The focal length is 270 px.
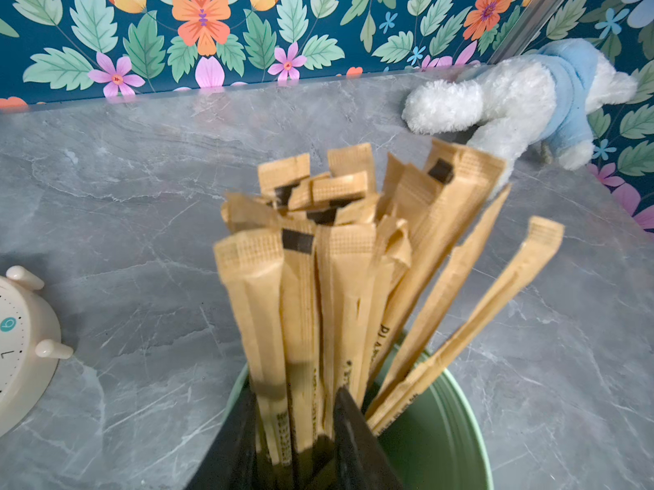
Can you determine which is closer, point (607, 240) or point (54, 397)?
point (54, 397)

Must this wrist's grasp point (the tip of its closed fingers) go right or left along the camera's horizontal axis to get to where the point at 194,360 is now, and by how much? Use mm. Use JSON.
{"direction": "left", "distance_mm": 109}

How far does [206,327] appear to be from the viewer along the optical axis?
247 mm

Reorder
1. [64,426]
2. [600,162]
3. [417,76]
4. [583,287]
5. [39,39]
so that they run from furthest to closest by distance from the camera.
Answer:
[600,162] → [417,76] → [583,287] → [39,39] → [64,426]

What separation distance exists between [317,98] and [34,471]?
0.486m

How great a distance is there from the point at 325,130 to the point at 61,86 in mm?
350

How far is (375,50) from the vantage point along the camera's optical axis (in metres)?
0.482

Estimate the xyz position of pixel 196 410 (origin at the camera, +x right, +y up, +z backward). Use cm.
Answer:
(-10.9, -13.0, -21.9)

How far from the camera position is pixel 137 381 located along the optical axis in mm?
215

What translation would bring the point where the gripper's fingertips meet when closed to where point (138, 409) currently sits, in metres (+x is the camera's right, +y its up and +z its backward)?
(-0.143, -0.075, -0.113)

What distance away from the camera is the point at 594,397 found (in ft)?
1.055

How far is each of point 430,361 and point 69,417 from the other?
0.269 metres

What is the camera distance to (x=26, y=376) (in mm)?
176

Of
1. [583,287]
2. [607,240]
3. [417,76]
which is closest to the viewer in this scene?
[583,287]

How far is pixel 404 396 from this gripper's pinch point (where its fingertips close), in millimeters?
41

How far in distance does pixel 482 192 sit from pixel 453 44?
607mm

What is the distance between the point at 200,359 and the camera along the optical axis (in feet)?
0.771

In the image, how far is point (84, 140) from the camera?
0.298 metres

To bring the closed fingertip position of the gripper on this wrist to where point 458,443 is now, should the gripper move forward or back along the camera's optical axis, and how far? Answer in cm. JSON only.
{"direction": "forward", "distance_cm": 2.1}

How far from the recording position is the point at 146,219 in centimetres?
27.7

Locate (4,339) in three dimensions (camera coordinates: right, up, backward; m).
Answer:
(-0.242, -0.067, -0.181)

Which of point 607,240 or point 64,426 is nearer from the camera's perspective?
point 64,426

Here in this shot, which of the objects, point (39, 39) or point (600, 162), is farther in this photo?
point (600, 162)

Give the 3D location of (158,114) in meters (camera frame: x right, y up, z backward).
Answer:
(-0.222, 0.161, -0.340)

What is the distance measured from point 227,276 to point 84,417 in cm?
24.9

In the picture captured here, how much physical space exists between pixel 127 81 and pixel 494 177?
0.459m

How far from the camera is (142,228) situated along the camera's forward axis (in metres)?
0.271
